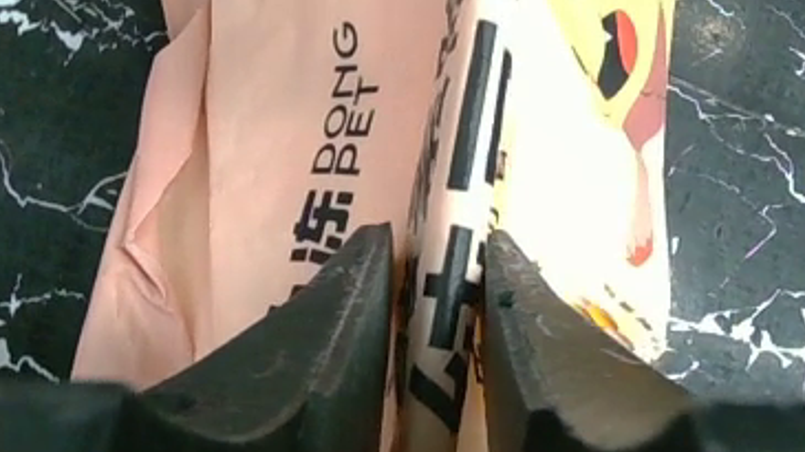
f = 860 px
What distance lies between the bag at pixel column 428, row 1 and the tips of the gripper? A rough figure will do.
=> About 5 cm.
